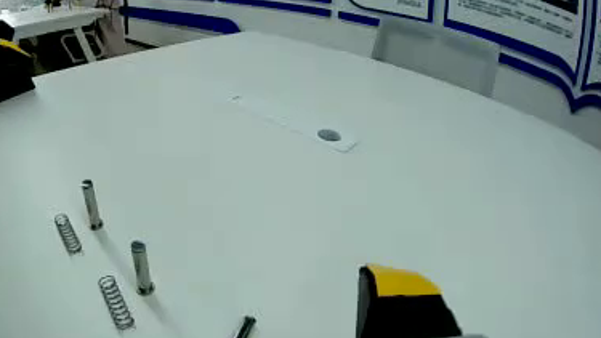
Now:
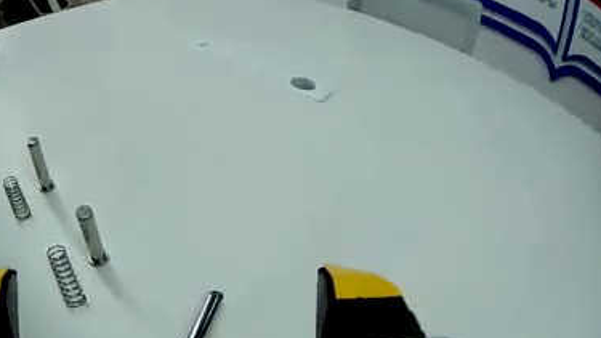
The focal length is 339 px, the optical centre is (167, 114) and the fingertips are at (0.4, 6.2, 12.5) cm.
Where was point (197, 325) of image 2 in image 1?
out of view
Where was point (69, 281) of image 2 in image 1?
[119, 306]
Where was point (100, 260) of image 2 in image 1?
[146, 289]
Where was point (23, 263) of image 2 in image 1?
[73, 290]
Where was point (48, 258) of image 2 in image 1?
[99, 287]
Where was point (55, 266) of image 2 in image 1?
[105, 294]
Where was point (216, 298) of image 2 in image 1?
[249, 323]
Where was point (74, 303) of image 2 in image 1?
[123, 325]
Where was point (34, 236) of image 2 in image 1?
[84, 267]
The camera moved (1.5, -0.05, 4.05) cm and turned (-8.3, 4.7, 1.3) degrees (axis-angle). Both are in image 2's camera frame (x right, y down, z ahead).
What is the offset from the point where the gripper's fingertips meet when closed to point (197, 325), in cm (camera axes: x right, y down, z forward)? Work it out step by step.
Match in image 1: out of view, so can't triangulate
Depth ≈ 18.9 cm
Right of the camera ≈ 2.0 cm
Down from the camera ≈ 13.7 cm
Offset = (right, down, depth) − fingertips = (2.0, 13.7, 18.9) − (0.4, 6.2, 12.5) = (1.6, 7.5, 6.4) cm
Between the fingers? no
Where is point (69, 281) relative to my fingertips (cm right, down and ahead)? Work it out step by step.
Match in image 1: (119, 306)
Lens distortion: too large to triangulate
Depth ≈ 22.3 cm
Right of the camera ≈ -7.3 cm
Down from the camera ≈ 12.4 cm
Offset = (right, down, depth) − fingertips = (-7.3, 12.4, 22.3) − (0.4, 6.2, 12.5) = (-7.7, 6.2, 9.8) cm
Between the fingers? no
